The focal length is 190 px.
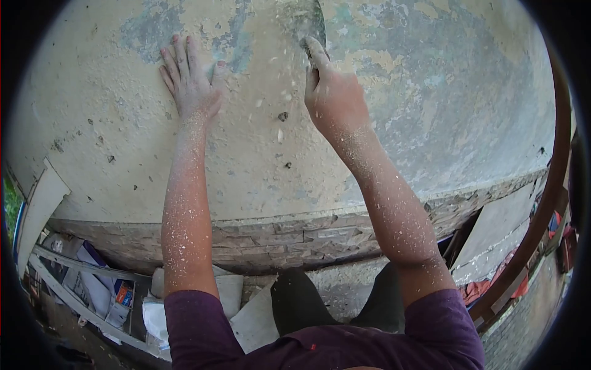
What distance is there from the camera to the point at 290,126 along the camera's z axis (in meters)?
0.36

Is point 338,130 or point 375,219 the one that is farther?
point 375,219

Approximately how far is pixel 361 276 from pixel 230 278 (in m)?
0.69

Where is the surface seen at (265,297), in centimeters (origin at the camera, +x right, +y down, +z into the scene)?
(-14.2, 51.8, 76.3)

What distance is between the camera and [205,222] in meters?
0.25

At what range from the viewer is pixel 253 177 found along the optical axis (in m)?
0.46

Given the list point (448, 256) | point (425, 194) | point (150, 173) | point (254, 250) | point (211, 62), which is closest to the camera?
point (211, 62)

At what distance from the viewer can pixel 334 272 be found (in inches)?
35.69

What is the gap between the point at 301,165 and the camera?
450 millimetres

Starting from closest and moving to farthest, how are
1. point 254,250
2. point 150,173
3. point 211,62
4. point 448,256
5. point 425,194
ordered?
1. point 211,62
2. point 150,173
3. point 425,194
4. point 254,250
5. point 448,256

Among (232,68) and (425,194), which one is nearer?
(232,68)

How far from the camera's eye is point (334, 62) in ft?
0.85

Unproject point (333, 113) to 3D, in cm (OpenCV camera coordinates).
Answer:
(4.0, -7.7, 18.9)

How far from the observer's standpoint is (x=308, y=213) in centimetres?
62.1

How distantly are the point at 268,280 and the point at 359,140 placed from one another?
91.8 centimetres

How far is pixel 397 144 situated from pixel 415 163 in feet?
0.40

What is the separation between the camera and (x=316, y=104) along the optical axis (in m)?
0.19

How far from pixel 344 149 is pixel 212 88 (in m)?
0.22

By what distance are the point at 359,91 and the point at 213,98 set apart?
21.2 cm

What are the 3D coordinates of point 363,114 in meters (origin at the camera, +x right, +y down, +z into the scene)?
(0.078, -0.082, 0.198)

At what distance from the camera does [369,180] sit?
7.88 inches

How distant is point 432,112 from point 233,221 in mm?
674

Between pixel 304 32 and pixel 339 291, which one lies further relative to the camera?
pixel 339 291
